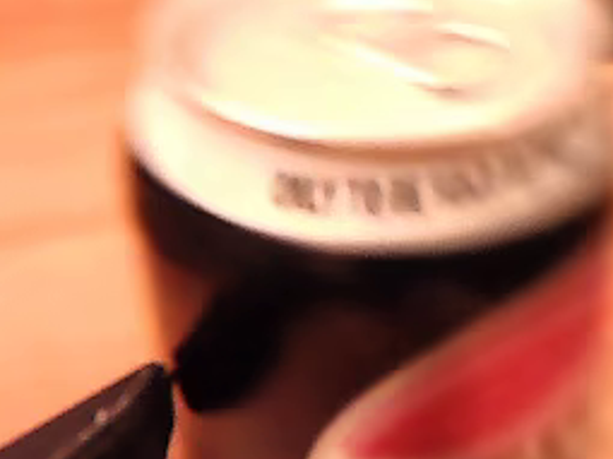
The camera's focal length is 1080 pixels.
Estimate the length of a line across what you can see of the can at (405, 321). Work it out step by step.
Real size ≈ 5.1 cm
Opposite edges: (158, 309), (600, 332)
Size in pixels = sqrt((600 - 158)^2 + (332 - 309)^2) = 443 px
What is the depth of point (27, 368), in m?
0.236
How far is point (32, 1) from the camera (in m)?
0.382
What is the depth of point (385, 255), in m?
0.109
